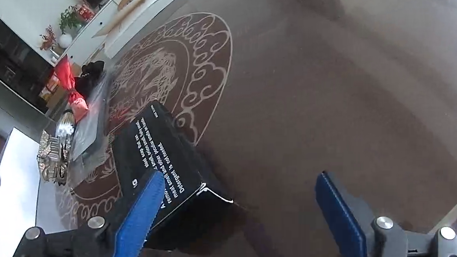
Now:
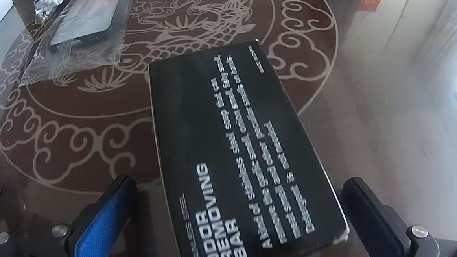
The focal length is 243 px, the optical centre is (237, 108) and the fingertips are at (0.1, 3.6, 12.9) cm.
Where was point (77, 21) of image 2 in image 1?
[82, 139]
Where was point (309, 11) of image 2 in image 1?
[211, 38]
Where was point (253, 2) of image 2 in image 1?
[176, 60]
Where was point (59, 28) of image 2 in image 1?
[74, 149]
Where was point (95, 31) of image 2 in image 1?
[91, 142]
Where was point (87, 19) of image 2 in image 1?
[86, 136]
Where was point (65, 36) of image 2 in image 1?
[78, 152]
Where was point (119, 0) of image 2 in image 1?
[101, 111]
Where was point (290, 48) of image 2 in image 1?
[199, 80]
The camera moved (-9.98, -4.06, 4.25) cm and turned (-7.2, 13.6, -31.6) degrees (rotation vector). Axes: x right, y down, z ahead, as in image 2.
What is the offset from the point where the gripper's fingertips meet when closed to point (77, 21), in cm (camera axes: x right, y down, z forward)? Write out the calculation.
Same point in image 1: (82, 139)
Lens distortion: too large to triangulate
Depth ≈ 18.9 cm
Right of the camera ≈ -15.7 cm
Down from the camera ≈ -8.6 cm
Offset = (right, down, depth) - fingertips = (-15.7, -8.6, 18.9) - (0.1, 3.6, 12.9) = (-15.8, -12.2, 6.0) cm
Would the fingertips close on that exact spot? no
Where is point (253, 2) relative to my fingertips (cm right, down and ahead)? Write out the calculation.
Same point in image 1: (176, 60)
Lens distortion: small
Corrected for the turn = (176, 60) rotated by (7.2, -13.6, 31.6) degrees = (157, -22)
Shift in x = 157 - 253 = -96 px
Pixels from centre = 157 - 237 = -80 px
Depth = (focal length * move right - pixels from centre * move ahead) / shift = (243 * (-9.98) - (-80) * 4.25) / (-96) = (-2425.14 - (-340)) / (-96) = -2085.14 / (-96) = 21.7 cm
Right of the camera ≈ 1.5 cm
Down from the camera ≈ -10.2 cm
Offset = (right, down, depth) - fingertips = (1.5, -10.2, 21.7) - (0.1, 3.6, 12.9) = (1.4, -13.8, 8.8) cm
Would the fingertips close on that exact spot? no
